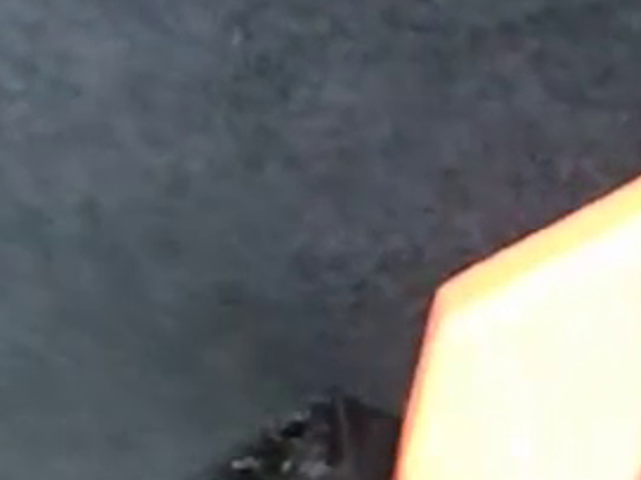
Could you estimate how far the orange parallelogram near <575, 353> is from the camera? 101 millimetres
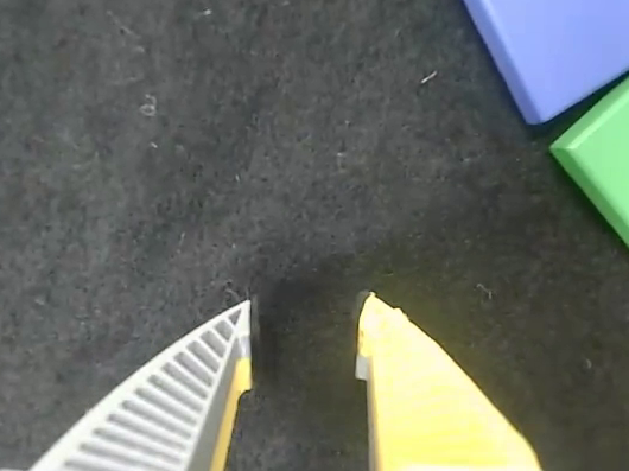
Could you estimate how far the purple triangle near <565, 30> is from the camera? 120 millimetres
